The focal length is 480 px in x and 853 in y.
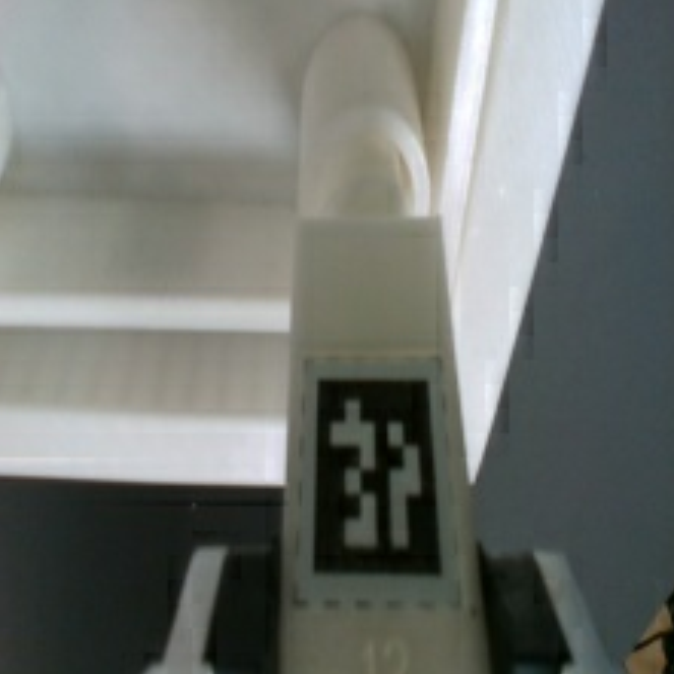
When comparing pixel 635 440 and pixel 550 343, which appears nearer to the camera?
pixel 550 343

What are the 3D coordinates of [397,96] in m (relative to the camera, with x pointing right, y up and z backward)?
(0.015, 0.034, -0.120)

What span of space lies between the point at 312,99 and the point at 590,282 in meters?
0.111

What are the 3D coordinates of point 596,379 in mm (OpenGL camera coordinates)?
(106, -10, -196)

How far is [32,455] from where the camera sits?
16.1cm

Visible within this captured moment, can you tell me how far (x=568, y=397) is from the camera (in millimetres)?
200

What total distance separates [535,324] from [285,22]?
11.3cm

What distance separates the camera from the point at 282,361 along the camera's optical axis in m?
0.162

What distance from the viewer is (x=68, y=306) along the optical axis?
13.6 centimetres

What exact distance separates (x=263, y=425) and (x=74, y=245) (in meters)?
0.063

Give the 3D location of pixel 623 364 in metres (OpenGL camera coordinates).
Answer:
(0.115, -0.006, -0.192)

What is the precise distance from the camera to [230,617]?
0.074m

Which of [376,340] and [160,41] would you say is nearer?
[376,340]

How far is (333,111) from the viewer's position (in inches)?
4.64

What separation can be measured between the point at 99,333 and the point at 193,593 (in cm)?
10.5

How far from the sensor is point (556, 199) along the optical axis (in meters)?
0.159

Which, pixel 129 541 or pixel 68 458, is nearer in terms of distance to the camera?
pixel 68 458

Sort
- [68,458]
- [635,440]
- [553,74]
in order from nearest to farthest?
[553,74] → [68,458] → [635,440]

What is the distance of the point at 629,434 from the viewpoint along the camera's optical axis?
21.1 cm

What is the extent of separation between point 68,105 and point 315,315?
97 millimetres

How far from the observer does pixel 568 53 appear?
107mm

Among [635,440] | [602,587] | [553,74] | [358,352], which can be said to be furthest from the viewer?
[602,587]

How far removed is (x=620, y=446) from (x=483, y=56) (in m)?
0.155
